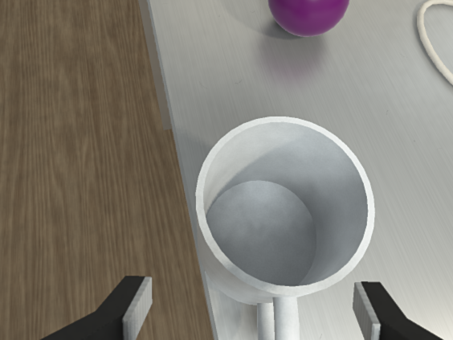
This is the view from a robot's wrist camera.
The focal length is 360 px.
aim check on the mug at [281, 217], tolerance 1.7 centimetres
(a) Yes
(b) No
(b) No
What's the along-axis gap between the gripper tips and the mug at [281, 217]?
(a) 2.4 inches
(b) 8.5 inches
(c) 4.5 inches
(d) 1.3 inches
(c) 4.5 inches
